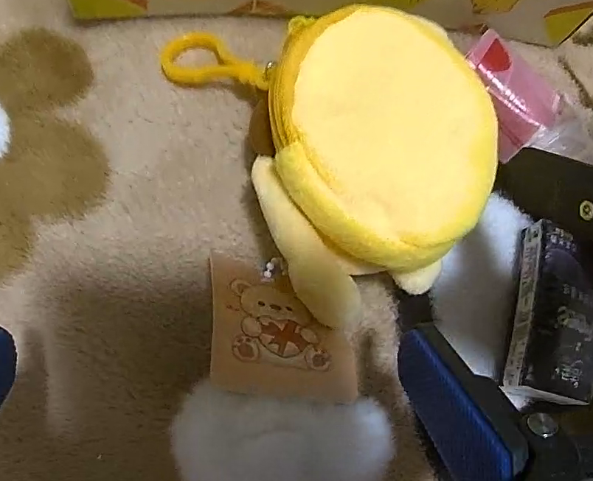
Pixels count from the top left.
Give an estimate of the distance between the point at 587,262 and the point at 510,322. Use cm. 4.0 cm
Camera distance of the point at 538,15, in cm? 17.3 cm
How far back from the lens is the paper bear tag at 279,331, in cm? 12.3 cm
camera-to-point at 90,143 minus camera-to-yellow plush pouch at 375,144, in cm? 2.4 cm
